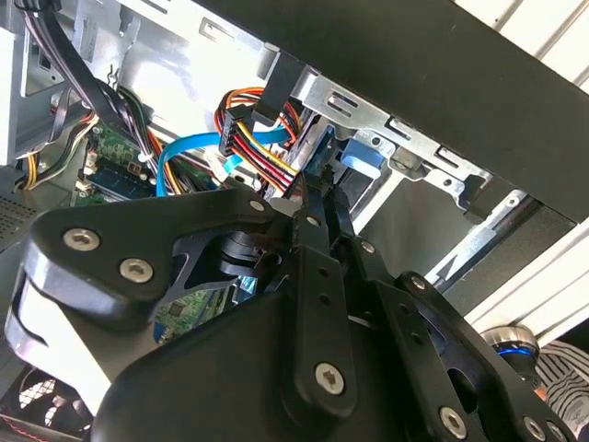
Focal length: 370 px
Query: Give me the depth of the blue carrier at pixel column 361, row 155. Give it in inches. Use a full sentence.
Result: The estimated depth of the blue carrier at pixel column 361, row 155 from the camera is 5.8 inches.
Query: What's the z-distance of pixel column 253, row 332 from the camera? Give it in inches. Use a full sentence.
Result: The z-distance from the camera to pixel column 253, row 332 is 3.0 inches.
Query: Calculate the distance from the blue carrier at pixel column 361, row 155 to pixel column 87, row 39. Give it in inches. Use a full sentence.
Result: The real-world distance between the blue carrier at pixel column 361, row 155 and pixel column 87, row 39 is approximately 7.7 inches.
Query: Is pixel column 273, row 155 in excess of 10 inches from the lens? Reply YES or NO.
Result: NO
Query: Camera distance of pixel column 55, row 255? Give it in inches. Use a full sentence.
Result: Seen from the camera, pixel column 55, row 255 lies at a depth of 2.6 inches.
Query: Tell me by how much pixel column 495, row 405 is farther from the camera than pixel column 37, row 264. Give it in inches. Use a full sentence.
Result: Pixel column 495, row 405 sits deeper in the scene than pixel column 37, row 264, by 0.8 inches.
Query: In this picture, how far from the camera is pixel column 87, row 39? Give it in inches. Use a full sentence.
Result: In this image, the depth of pixel column 87, row 39 is roughly 8.9 inches.
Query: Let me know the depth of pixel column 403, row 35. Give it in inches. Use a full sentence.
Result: The distance between the lens and pixel column 403, row 35 is 4.3 inches.
